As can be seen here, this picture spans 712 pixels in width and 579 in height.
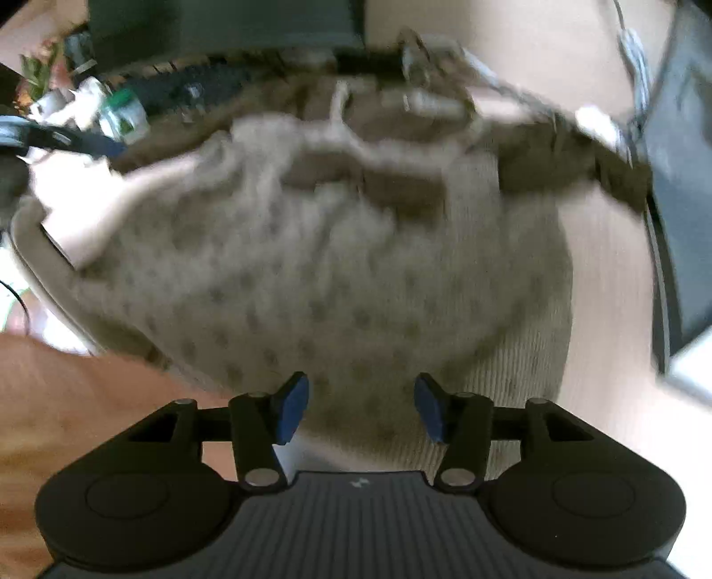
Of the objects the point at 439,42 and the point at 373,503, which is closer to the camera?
the point at 373,503

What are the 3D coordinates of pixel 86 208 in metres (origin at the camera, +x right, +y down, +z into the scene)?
(-0.380, -0.123, 0.322)

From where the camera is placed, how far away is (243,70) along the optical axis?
0.400 m

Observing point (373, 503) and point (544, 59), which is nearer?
point (373, 503)

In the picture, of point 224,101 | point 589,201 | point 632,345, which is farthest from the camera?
point 224,101

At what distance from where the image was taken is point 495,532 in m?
0.040

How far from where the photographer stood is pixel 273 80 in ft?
1.506

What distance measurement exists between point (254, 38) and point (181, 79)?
0.191 metres

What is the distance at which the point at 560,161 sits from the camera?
11.26 inches

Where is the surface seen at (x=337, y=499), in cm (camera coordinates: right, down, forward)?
(-0.5, 3.5, 5.0)

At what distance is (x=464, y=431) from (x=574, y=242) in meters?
0.283

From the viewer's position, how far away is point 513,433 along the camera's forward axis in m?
0.082

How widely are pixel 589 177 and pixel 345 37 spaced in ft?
1.051

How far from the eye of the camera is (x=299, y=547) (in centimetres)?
3.8

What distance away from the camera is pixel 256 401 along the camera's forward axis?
0.302ft

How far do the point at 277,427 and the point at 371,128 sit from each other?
32.7cm

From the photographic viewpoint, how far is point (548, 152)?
0.290 metres
